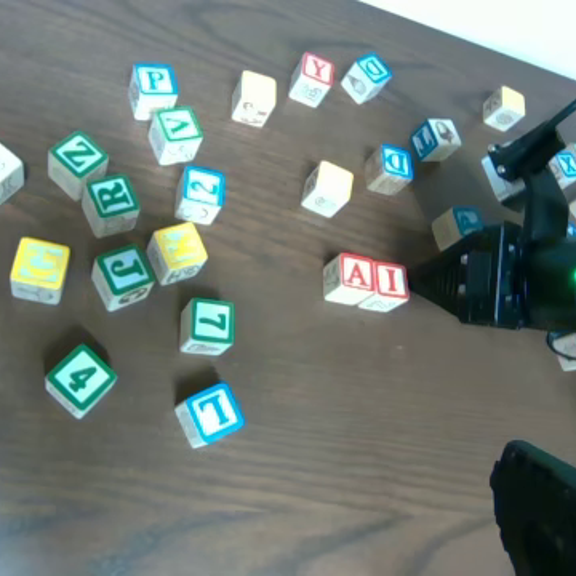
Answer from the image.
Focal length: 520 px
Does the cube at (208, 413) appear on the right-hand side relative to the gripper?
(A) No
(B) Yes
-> (A)
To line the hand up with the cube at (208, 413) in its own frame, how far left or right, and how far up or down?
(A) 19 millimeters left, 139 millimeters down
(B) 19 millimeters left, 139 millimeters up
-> (A)
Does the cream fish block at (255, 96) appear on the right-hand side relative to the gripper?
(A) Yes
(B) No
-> (A)
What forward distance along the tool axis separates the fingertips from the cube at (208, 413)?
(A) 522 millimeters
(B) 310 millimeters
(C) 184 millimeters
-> (C)
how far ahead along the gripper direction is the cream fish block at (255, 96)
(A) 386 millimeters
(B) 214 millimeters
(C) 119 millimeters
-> (A)
